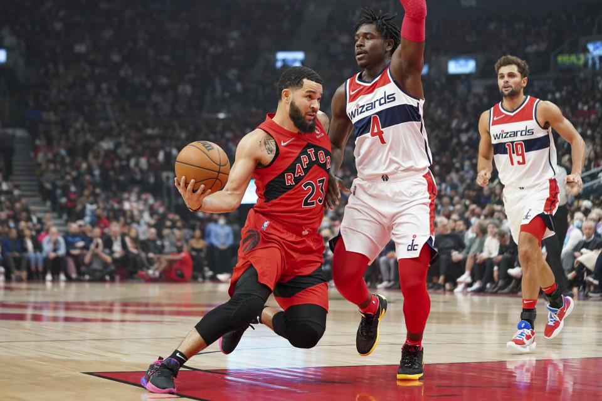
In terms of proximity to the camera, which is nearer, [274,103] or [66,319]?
[66,319]

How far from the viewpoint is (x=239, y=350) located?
563 centimetres

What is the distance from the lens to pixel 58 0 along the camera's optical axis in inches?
1253

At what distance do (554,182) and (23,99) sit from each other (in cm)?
2528

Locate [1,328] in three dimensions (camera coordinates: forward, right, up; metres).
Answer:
(6.92, -2.65, -1.13)

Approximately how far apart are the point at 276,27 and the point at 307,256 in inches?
1149

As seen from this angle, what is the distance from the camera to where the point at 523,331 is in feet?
18.8

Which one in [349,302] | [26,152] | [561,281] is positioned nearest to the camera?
[561,281]

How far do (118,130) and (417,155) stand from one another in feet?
79.0

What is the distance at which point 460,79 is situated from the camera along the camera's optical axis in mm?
28000

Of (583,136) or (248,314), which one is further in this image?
(583,136)

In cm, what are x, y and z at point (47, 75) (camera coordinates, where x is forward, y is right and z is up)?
(2961, -960, 475)

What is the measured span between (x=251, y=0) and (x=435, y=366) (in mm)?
30243

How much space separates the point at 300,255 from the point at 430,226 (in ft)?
2.68

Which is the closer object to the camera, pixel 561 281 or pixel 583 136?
pixel 561 281

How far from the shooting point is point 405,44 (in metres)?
4.50

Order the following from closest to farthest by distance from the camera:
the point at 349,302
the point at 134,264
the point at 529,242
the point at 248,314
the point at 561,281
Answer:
the point at 248,314 < the point at 529,242 < the point at 561,281 < the point at 349,302 < the point at 134,264

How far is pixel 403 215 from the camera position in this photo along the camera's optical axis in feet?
15.5

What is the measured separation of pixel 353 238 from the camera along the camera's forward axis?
15.9ft

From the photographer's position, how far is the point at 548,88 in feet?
78.0

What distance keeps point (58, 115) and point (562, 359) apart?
995 inches

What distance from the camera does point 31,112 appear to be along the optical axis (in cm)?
2794

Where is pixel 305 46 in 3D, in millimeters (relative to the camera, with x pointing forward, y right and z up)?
(32062, 193, 6325)
